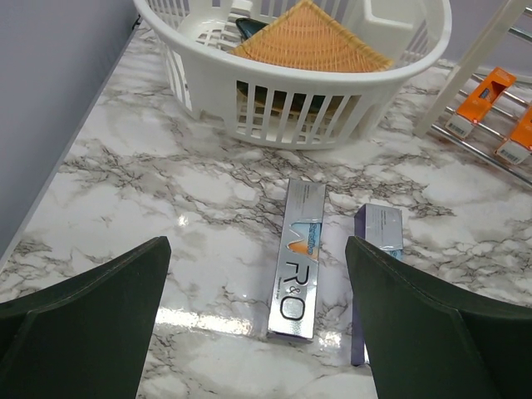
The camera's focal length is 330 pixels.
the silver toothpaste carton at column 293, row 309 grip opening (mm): 44
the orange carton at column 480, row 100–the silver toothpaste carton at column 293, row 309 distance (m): 0.428
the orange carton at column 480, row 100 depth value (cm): 48.9
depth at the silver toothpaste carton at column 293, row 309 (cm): 33.5
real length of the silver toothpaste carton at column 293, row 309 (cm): 18.6
